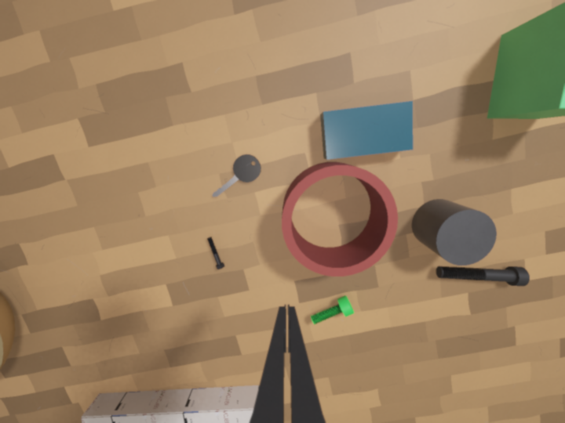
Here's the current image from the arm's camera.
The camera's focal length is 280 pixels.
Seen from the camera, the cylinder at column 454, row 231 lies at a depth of 9 inches.
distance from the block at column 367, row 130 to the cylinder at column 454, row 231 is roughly 4 inches
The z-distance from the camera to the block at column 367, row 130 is 9 inches.
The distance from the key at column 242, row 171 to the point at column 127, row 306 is 8 inches.
